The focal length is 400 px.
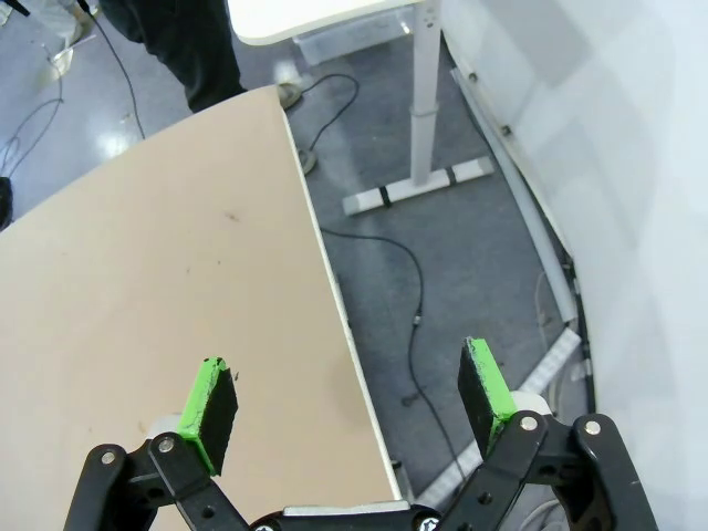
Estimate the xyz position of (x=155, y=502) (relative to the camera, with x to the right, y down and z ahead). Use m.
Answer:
(-0.052, 0.060, 0.083)

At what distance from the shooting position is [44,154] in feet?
5.508

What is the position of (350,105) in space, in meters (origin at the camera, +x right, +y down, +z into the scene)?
(-0.018, -0.661, 1.483)

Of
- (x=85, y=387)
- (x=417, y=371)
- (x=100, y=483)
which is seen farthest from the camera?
(x=417, y=371)

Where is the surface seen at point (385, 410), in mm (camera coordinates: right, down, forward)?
(97, 433, 1208)

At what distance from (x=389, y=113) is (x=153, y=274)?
1.281 metres

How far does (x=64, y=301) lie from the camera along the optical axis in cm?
39.5

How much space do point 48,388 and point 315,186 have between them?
115.8cm

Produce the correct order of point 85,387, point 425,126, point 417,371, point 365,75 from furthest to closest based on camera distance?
point 365,75, point 417,371, point 425,126, point 85,387

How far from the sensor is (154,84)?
1.672 metres

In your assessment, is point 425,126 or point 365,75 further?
point 365,75

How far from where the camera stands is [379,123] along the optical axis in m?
1.447

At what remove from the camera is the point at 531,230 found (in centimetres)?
129.5

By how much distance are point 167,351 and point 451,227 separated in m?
1.126

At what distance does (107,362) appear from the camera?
36.9 cm

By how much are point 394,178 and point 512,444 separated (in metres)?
1.356

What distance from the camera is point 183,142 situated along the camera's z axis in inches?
16.96

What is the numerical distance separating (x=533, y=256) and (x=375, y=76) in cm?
94.6

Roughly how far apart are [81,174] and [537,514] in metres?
2.417

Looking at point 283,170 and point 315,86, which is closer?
point 283,170

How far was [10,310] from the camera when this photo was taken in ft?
1.325

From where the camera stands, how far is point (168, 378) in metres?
0.358

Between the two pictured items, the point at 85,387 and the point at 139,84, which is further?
the point at 139,84
